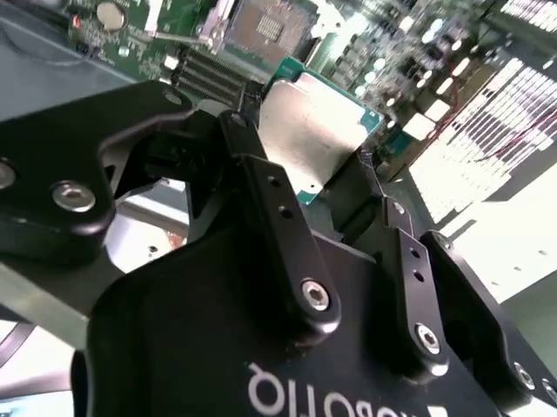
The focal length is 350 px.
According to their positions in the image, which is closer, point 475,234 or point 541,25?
point 541,25

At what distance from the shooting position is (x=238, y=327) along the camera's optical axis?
0.213 feet

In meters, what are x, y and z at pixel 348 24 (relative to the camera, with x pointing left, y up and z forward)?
(-0.058, 0.147, 0.275)

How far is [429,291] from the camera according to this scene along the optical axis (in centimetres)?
9.2

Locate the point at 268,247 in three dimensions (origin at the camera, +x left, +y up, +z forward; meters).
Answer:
(0.002, -0.008, 0.074)

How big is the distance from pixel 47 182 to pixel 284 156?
9.9 centimetres

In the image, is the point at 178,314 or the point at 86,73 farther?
the point at 86,73

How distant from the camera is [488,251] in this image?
0.476 meters

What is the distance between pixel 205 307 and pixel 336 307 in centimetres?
2.6

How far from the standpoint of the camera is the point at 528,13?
0.275m

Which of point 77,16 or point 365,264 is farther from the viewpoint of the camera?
point 77,16

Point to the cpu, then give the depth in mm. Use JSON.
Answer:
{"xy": [309, 131], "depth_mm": 147}

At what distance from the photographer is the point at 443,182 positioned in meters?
0.396

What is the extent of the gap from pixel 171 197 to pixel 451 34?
32.7 centimetres

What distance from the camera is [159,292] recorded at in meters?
0.062

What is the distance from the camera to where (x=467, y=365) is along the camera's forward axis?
0.325 ft

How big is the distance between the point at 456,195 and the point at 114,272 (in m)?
0.422

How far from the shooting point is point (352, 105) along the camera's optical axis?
0.147 meters
